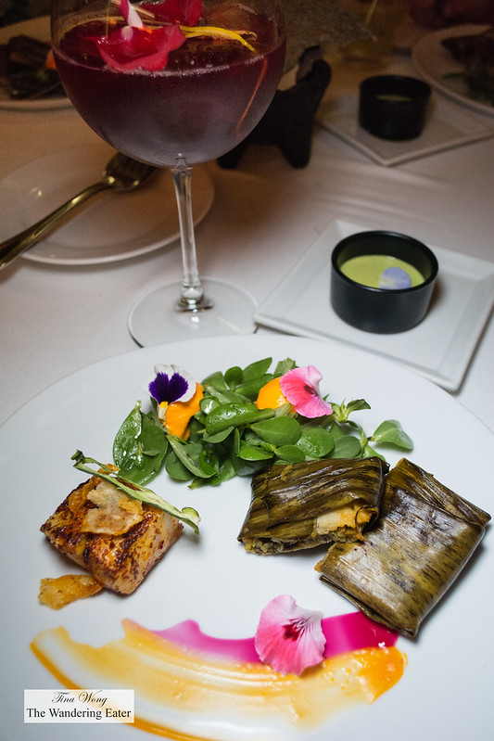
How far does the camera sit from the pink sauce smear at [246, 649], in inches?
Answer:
~16 in
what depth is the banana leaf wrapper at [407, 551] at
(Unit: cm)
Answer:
~43 cm
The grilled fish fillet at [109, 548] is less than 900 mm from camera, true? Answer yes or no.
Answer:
Yes
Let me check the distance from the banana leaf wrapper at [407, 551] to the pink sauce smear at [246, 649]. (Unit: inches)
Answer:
~3 in
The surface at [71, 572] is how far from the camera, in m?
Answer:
~0.43 m
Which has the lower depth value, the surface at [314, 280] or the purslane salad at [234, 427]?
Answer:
The purslane salad at [234, 427]
